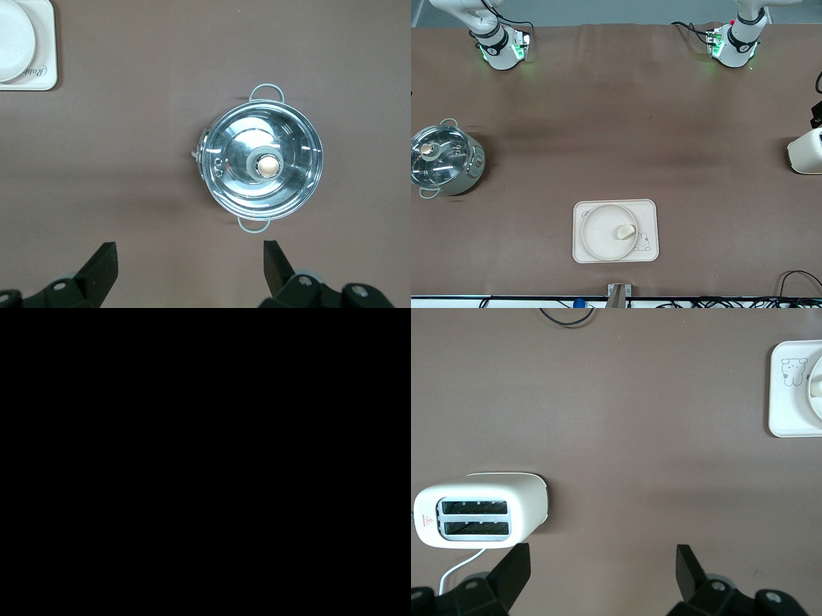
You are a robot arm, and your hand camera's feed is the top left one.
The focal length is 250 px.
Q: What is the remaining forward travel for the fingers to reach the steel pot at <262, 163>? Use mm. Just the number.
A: 283
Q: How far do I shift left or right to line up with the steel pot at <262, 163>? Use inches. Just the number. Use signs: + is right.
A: 4.5
